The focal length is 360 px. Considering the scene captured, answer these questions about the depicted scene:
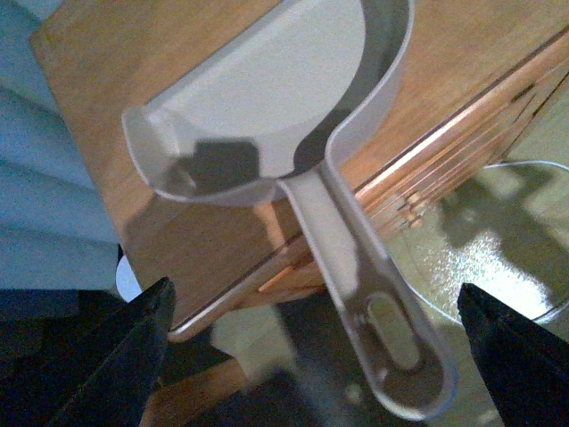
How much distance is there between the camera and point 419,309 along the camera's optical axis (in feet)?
0.461

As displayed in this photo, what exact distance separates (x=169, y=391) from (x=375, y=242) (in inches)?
21.12

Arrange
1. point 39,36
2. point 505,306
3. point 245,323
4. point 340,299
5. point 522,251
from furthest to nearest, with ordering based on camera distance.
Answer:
point 245,323, point 522,251, point 39,36, point 340,299, point 505,306

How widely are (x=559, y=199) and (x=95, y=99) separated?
2.319 ft

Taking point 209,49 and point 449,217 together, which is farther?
point 449,217

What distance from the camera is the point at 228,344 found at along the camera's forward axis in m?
0.781

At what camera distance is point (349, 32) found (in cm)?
26.4

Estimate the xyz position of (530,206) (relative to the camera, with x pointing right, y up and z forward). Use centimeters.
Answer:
(42.7, 1.2, 61.4)

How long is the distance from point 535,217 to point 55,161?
2.484ft

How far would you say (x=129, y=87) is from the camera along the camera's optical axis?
34.5cm

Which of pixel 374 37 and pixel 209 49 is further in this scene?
pixel 209 49

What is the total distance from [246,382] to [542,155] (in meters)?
0.714

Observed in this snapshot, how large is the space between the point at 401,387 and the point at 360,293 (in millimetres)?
39

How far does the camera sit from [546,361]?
0.069m

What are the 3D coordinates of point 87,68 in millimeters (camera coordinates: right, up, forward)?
(-205, 151, 368)

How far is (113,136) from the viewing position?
0.336 m

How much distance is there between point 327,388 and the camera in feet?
2.269

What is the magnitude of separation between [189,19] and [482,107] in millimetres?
271

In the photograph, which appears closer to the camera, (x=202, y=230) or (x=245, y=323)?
(x=202, y=230)

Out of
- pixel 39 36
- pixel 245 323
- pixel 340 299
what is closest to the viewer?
pixel 340 299

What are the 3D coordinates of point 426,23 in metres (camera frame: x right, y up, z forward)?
(0.095, 0.126, 0.236)

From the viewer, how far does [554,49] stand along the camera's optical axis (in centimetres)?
21.4

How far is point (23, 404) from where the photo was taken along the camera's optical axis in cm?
5.6
